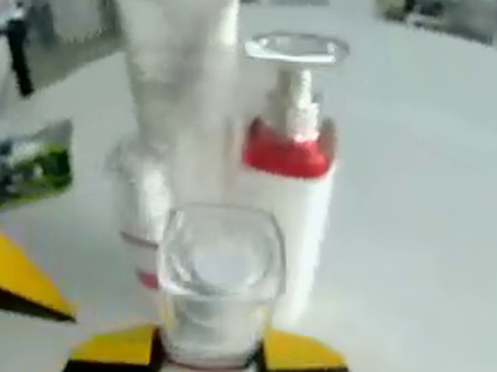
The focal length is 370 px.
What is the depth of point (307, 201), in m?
0.143
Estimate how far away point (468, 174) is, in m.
0.313
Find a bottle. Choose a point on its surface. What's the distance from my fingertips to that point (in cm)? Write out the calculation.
Where the fingertips would meet: at (242, 310), depth ≈ 12.8 cm
Bottle: at (290, 148), depth ≈ 13.8 cm
Forward = object depth − fingertip depth = 13.8 − 12.8 = 1.0 cm
Right of the fingertips ≈ 1.9 cm
Down from the fingertips ≈ -6.1 cm
Straight-line distance = √(forward² + right² + down²) = √(1.0² + 1.9² + (-6.1)²) = 6.5 cm
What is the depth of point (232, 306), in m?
0.074
